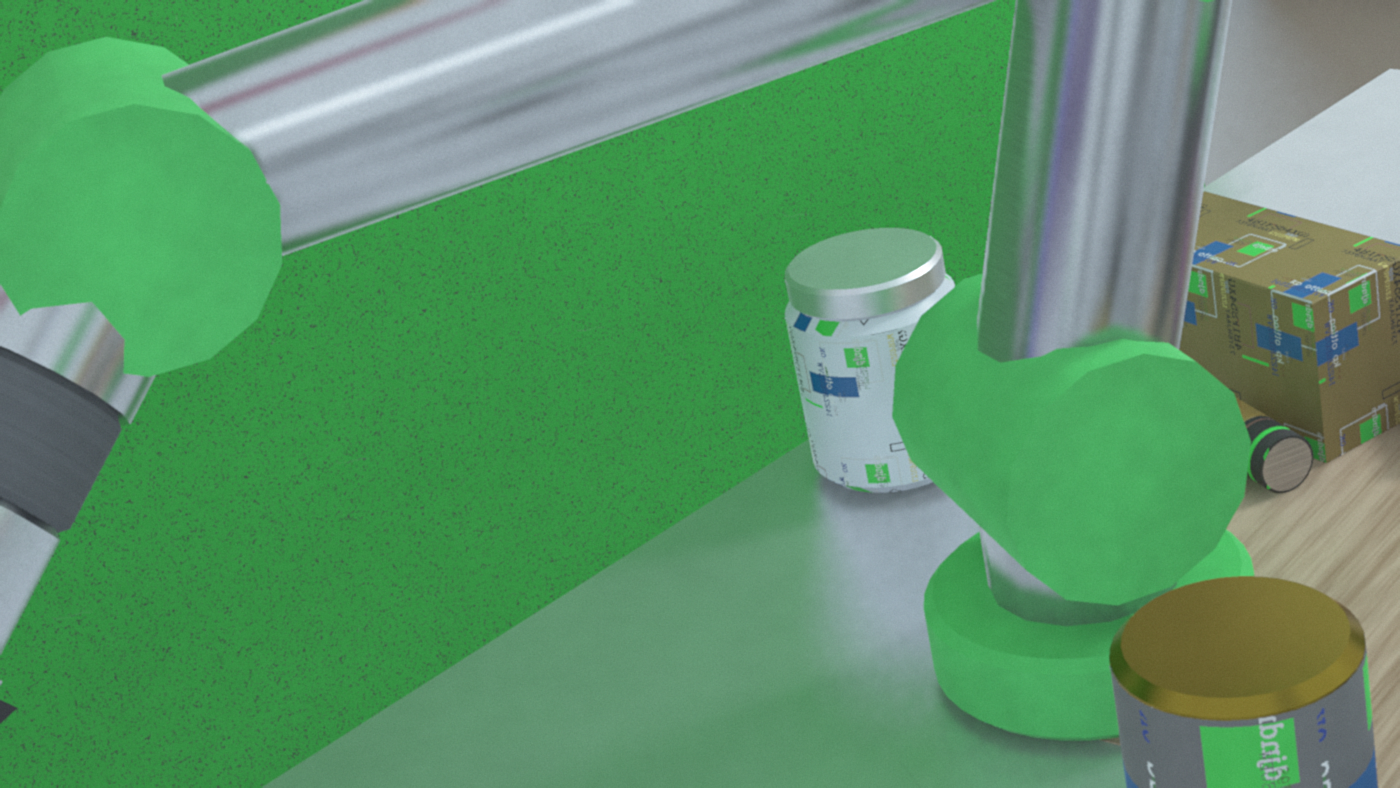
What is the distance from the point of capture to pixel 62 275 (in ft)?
2.536

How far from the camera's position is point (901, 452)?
40.52 inches

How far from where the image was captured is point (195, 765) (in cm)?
108.6

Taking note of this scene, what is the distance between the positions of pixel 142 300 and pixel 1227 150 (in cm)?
293.2

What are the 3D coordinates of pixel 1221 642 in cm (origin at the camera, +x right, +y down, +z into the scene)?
(15.3, 7.3, 68.8)

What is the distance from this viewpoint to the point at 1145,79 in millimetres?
776

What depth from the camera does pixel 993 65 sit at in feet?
4.546

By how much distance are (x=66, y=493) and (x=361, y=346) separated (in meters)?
0.332

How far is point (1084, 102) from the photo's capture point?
78.1cm

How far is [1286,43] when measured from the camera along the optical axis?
390.7 centimetres

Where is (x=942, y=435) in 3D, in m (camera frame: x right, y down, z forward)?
(0.087, 0.015, 0.846)

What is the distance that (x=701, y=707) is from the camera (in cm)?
91.6

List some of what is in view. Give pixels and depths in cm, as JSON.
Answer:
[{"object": "jar", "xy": [859, 347], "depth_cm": 100.9}]

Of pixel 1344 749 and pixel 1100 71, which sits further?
pixel 1100 71

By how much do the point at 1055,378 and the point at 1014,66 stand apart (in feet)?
0.352

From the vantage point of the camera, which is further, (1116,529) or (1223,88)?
(1223,88)

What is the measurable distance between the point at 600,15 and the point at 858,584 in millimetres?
308

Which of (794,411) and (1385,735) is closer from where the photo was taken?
(1385,735)
